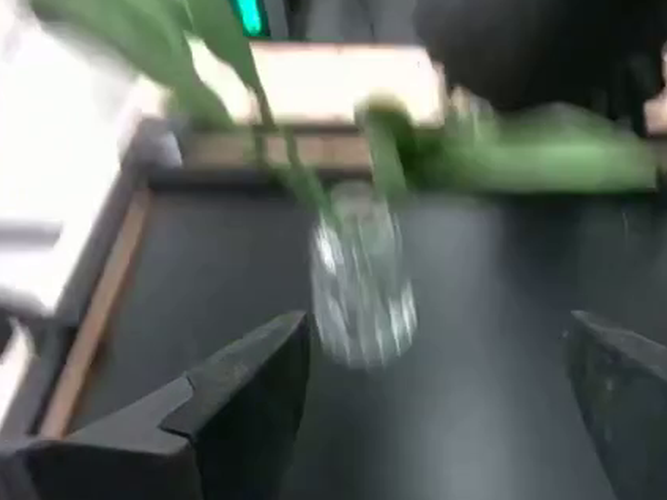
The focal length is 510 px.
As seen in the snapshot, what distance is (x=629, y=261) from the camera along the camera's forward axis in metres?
0.36

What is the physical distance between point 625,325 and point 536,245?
0.279 ft

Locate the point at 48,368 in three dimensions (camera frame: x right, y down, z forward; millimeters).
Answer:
(-178, 75, 345)

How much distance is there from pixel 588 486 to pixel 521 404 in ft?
0.19

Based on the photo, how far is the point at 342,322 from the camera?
0.35 m

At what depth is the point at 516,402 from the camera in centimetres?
30.8

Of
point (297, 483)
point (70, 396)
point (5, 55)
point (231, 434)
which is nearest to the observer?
point (231, 434)

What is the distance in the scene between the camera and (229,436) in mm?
69

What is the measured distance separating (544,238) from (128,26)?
315 mm

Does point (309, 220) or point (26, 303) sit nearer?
point (26, 303)

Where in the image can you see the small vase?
(360, 292)

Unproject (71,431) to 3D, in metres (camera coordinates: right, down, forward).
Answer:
(-0.158, 0.111, 0.332)

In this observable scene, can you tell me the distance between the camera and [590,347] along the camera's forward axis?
0.291ft

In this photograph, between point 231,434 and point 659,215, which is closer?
point 231,434

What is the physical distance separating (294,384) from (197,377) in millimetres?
23

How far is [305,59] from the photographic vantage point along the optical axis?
1.746ft

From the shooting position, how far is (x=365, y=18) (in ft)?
5.95

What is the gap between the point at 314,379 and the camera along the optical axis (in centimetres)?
33.3
